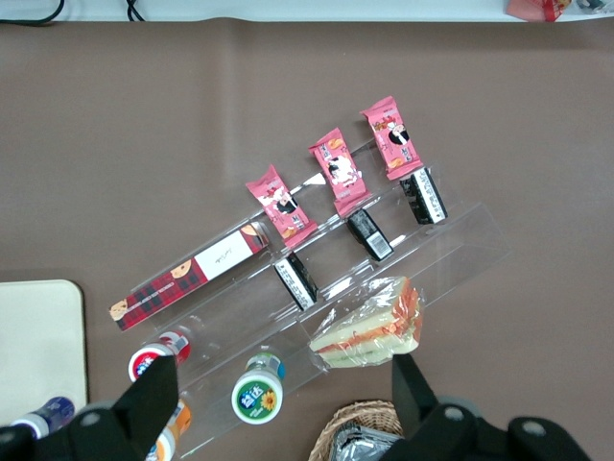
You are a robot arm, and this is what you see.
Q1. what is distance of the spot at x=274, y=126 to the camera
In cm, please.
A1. 63.9 cm

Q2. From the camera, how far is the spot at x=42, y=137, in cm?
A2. 63.7 cm

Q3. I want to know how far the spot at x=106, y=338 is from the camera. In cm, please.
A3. 63.3 cm

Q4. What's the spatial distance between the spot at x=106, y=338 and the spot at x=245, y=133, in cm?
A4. 42.6 cm

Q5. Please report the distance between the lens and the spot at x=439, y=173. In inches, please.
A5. 25.1 in

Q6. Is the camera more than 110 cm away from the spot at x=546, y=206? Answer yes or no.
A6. no

